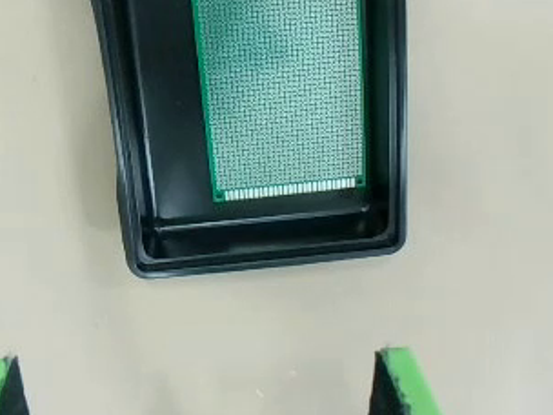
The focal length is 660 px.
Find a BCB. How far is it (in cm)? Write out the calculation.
Pixel: (281, 77)
Opposite edges: (201, 84), (362, 69)
Span in pixels = sqrt((362 - 201)**2 + (84 - 69)**2) = 162 px
Real span ~ 7.9 cm
Depth = focal length * real span / span in pixels = 660 * 7.9 / 162 = 32.2 cm
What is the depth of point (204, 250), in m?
0.324
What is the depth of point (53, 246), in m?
0.346
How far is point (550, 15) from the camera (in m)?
0.305
